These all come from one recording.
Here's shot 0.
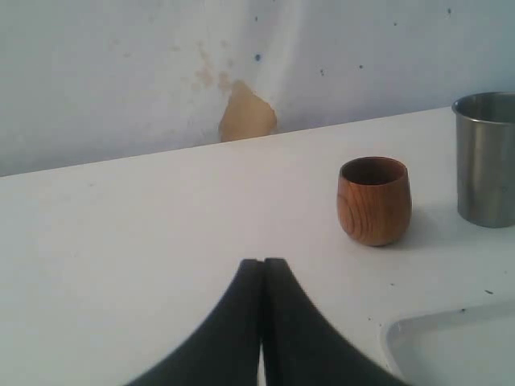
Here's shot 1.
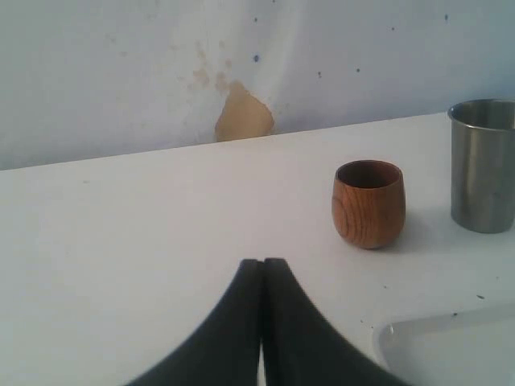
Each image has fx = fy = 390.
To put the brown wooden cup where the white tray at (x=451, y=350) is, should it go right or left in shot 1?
right
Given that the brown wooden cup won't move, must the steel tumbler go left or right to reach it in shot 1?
left
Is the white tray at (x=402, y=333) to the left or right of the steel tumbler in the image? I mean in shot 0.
left
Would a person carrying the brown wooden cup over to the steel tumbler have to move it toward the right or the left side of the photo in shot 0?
right
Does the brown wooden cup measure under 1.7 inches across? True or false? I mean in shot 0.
false
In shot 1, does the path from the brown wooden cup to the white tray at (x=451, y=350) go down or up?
down
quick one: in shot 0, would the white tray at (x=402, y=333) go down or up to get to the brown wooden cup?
up
